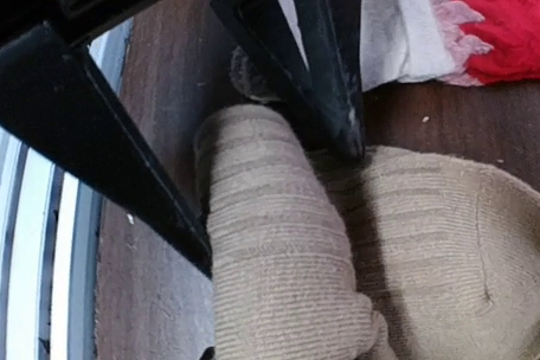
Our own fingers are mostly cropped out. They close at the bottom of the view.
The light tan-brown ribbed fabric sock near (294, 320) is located 0.034 meters from the end effector's fingertips.
